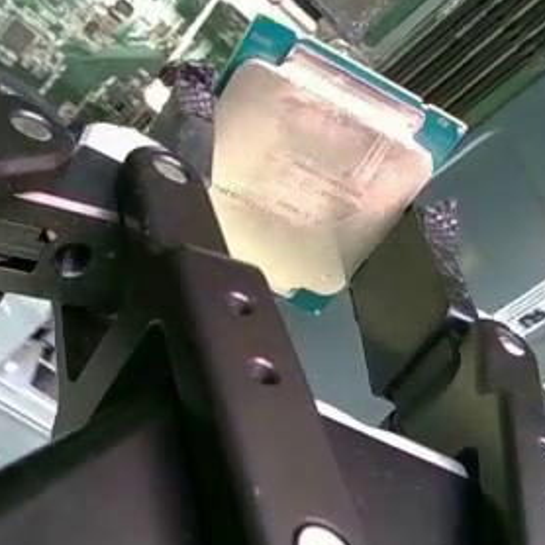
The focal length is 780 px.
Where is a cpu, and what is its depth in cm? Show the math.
Position in the image: (316, 155)
Edge pixels: (215, 118), (395, 222)
Size in the image = √((395 - 215)² + (222 - 118)²) = 208 px
True size ≈ 4.1 cm
Distance = focal length × true size / size in the image = 780 × 4.1 / 208 = 15.4 cm
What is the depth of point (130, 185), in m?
0.106
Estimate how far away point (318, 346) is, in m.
0.324
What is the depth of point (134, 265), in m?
0.098
